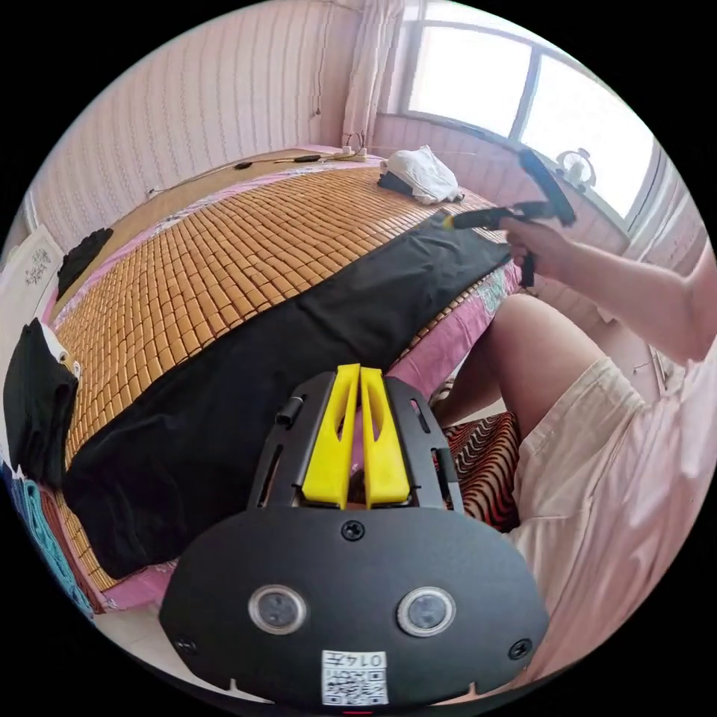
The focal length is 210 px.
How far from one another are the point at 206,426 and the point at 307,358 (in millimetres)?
149

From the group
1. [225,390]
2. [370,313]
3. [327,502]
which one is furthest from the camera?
[370,313]

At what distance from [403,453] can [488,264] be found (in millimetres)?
562

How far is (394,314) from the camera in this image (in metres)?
0.306

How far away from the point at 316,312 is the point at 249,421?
0.174m

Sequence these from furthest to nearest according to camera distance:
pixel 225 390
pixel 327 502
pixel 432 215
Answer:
pixel 432 215, pixel 225 390, pixel 327 502

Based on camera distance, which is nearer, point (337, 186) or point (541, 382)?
point (541, 382)

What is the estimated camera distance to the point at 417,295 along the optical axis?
0.333 metres

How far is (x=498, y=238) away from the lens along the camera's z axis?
55.3 centimetres

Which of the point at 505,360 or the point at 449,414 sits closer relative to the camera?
the point at 505,360

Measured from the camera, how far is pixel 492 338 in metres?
0.398

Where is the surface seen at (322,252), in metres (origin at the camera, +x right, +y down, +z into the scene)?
(-0.079, -0.230, 0.389)

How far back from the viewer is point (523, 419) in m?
0.259

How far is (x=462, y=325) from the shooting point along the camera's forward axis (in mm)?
345

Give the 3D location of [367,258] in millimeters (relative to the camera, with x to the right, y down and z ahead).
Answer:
(12, -210, 382)

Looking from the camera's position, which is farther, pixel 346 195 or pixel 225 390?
pixel 346 195

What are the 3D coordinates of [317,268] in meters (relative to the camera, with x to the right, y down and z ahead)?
(-0.083, -0.181, 0.363)

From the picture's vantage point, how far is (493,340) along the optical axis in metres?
0.396

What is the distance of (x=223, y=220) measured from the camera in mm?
449

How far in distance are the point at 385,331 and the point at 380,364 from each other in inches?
2.01

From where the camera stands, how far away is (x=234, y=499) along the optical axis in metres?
0.174

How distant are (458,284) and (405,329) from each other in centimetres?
18.5

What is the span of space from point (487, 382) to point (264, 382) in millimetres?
493
